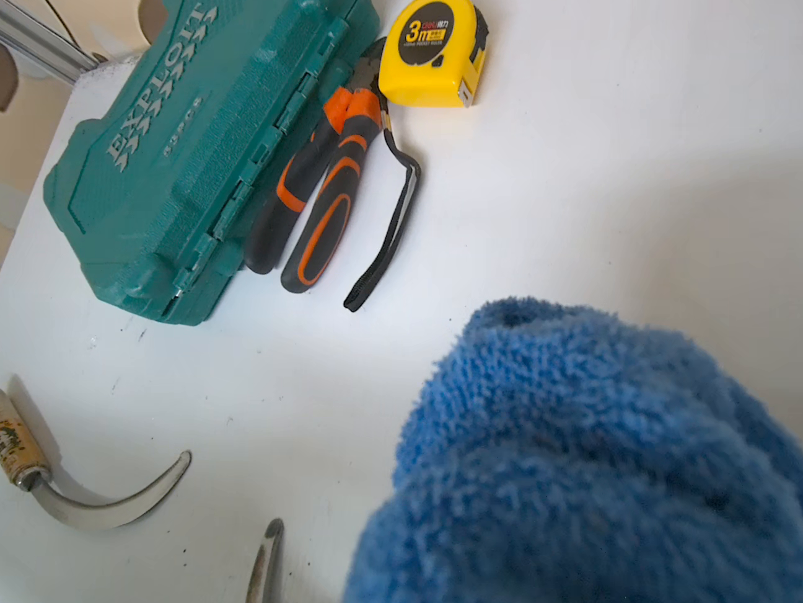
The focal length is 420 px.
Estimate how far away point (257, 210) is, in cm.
27.0
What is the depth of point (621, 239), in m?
0.182
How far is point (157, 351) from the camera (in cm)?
30.5
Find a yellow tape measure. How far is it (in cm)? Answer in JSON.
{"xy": [433, 57], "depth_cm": 22.1}
